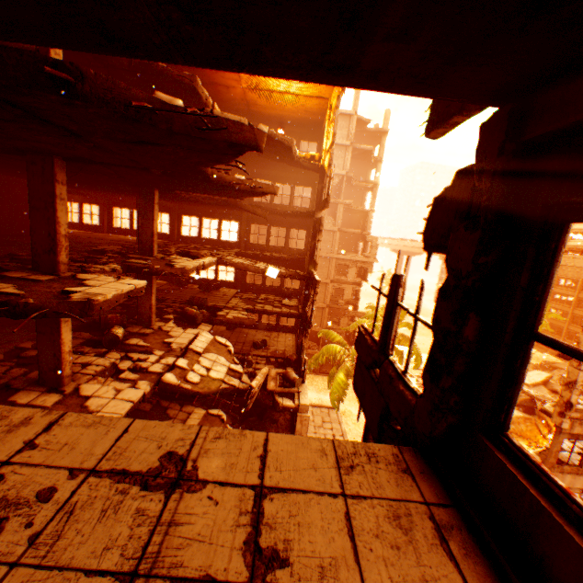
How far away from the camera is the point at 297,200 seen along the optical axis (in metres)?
33.8

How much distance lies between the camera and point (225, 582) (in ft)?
4.60

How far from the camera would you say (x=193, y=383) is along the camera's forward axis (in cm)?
914

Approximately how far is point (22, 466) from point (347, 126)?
3713 cm

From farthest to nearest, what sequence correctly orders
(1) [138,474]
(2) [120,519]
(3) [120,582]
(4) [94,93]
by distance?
1. (4) [94,93]
2. (1) [138,474]
3. (2) [120,519]
4. (3) [120,582]

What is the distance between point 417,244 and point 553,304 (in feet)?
104

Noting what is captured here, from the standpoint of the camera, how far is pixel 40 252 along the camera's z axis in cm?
693

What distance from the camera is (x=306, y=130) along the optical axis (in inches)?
792

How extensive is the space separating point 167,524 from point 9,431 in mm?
1498

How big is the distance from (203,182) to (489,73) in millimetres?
7431

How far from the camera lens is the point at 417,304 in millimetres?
3376

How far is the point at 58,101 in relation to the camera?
3028mm

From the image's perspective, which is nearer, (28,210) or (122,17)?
(122,17)

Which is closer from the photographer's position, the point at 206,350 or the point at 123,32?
the point at 123,32

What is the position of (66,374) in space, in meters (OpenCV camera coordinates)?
(-5.90, 2.19, 7.69)

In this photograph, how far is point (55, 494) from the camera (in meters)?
1.73

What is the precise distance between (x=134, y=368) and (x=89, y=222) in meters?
69.3

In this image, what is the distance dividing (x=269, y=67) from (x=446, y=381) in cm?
248

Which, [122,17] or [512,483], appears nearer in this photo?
[122,17]

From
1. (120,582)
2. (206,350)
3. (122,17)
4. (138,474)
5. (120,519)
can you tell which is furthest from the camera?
(206,350)

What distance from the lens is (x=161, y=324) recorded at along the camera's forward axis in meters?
12.9

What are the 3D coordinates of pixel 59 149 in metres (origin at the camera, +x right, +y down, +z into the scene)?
(-4.59, -2.80, 5.80)

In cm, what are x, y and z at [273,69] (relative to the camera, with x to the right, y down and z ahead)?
(-11, -140, 186)
